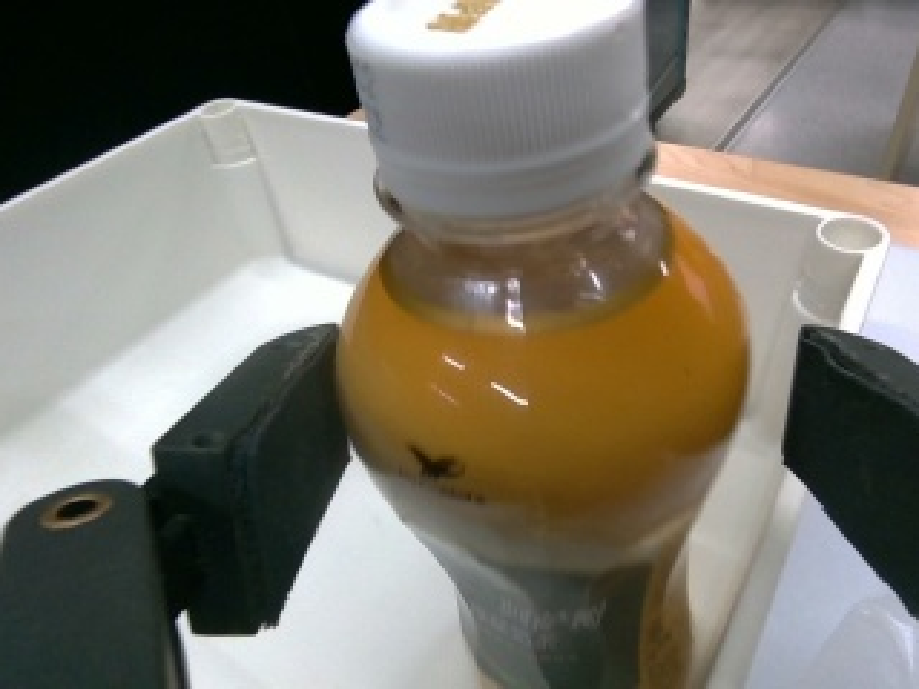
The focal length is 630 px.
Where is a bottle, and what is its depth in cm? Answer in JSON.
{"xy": [544, 351], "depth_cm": 6.4}
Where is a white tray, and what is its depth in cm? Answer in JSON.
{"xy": [113, 285], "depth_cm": 27.4}
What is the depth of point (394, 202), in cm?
6.5
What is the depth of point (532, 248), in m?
0.065
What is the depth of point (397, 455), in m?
0.070
